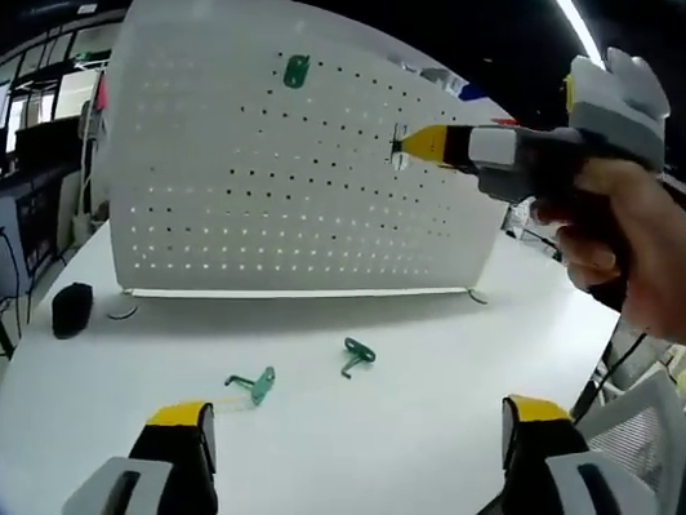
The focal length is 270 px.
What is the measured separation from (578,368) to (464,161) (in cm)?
54.4

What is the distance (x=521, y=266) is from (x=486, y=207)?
70.5cm

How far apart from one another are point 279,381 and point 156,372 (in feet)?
0.445

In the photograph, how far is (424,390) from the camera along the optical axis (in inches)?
11.33

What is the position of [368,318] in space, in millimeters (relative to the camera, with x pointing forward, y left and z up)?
(409, -38, -92)

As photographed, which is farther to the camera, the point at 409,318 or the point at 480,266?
the point at 480,266

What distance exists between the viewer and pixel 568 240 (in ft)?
0.369

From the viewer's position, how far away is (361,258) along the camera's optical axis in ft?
1.430

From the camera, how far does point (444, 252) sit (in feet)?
1.664

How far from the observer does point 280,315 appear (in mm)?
365

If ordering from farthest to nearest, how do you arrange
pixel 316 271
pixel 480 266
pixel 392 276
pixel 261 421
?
1. pixel 480 266
2. pixel 392 276
3. pixel 316 271
4. pixel 261 421

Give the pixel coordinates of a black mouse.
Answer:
[72, 309]

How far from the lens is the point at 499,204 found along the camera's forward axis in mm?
515

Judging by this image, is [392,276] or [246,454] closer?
[246,454]

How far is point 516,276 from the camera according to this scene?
0.825 m

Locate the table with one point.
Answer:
[96,411]

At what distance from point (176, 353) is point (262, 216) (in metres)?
0.200

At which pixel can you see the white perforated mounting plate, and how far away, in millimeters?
(290, 190), 343 millimeters

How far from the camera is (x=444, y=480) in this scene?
175 millimetres

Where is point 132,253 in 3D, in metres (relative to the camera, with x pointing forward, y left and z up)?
(0.285, 0.282, 0.011)
